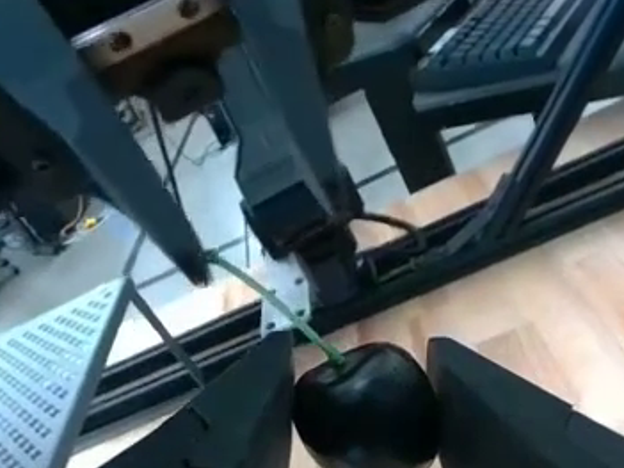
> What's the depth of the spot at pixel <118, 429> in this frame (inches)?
about 20.9 inches
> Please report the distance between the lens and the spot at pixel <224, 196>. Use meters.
about 3.464 meters
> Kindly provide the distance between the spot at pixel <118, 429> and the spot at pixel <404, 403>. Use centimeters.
about 51.0 centimeters
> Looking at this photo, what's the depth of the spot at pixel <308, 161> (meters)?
about 0.113 meters
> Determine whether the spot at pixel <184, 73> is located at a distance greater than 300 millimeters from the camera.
no
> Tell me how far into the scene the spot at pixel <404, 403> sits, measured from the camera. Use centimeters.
about 8.9 centimeters
